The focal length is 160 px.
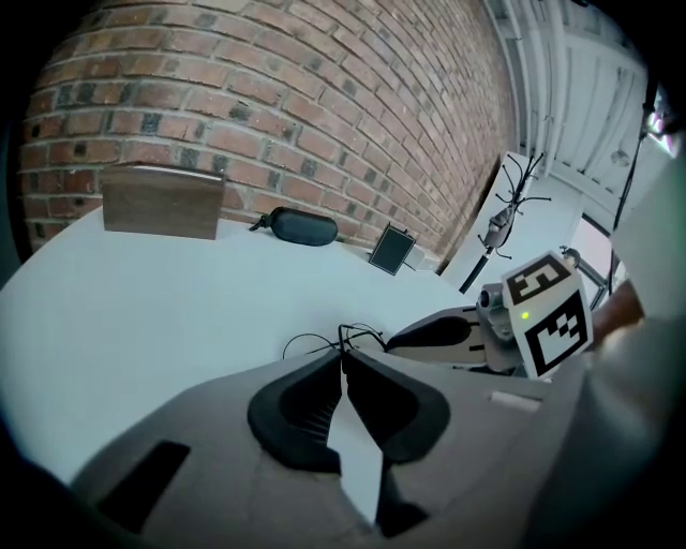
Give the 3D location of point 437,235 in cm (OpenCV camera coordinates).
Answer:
(61.5, -23.1, 94.5)

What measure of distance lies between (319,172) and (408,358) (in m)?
0.427

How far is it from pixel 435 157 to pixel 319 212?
0.561 meters

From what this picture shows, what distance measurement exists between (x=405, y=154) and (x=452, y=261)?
1.062 meters

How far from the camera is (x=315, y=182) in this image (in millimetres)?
383

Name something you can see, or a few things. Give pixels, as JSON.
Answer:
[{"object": "glasses", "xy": [358, 328]}]

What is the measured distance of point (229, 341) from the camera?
11.8 centimetres

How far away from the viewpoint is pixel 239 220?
1.089ft

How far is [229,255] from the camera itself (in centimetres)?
21.5

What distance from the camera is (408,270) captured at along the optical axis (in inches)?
23.21

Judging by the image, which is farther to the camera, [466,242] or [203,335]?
[466,242]

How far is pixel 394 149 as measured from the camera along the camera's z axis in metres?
0.435

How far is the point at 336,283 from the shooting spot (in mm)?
283

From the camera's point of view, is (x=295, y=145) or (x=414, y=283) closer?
(x=295, y=145)

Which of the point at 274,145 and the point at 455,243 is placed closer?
the point at 274,145

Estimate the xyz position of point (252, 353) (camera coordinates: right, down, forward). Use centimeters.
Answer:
(-7.8, 7.1, 12.1)

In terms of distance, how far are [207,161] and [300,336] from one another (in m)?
0.370

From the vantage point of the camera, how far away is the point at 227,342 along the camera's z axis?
116 mm
